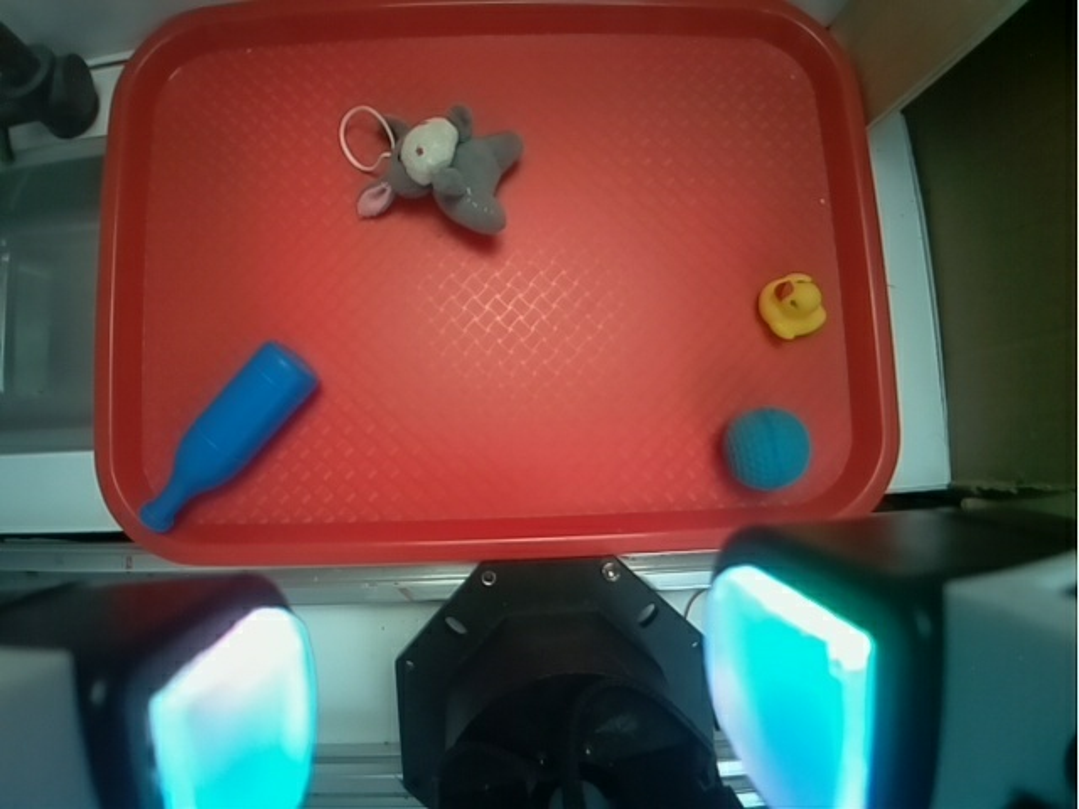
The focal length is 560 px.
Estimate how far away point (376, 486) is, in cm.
27.8
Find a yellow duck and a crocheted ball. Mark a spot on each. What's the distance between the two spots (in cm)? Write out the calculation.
Yellow duck: pixel (791, 304), depth: about 27.7 cm
Crocheted ball: pixel (767, 449), depth: about 25.7 cm
Offset in the image plane: about 7.5 cm
Depth offset = 27.7 - 25.7 = 2.0 cm
Distance = sqrt(offset in the image plane^2 + depth offset^2) = sqrt(7.5^2 + 2.0^2) = 7.8 cm
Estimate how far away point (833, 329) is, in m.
0.29
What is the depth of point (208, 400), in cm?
27.8
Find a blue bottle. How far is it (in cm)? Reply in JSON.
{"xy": [228, 435], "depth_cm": 25.4}
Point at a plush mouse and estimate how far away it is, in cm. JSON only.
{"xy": [439, 166], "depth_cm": 24.9}
